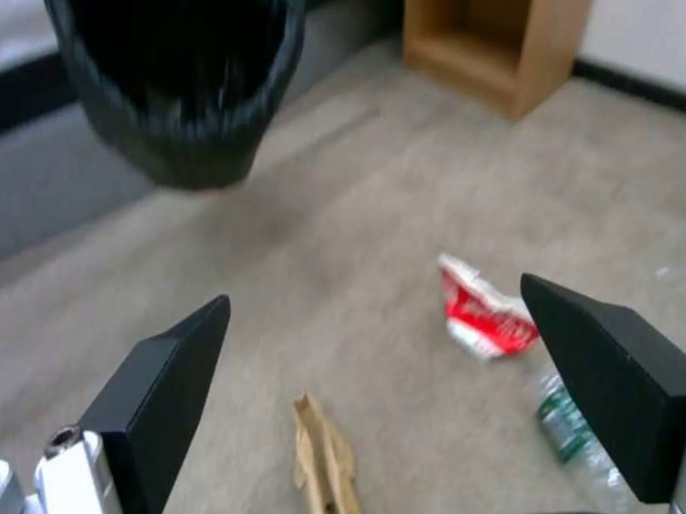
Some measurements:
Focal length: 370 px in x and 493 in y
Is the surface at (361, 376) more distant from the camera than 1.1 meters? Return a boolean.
false
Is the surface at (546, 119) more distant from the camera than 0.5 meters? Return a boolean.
true
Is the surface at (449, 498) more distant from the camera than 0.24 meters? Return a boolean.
true
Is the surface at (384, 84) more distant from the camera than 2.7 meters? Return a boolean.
false
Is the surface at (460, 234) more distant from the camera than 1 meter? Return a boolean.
false
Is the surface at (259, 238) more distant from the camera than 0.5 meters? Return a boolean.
true
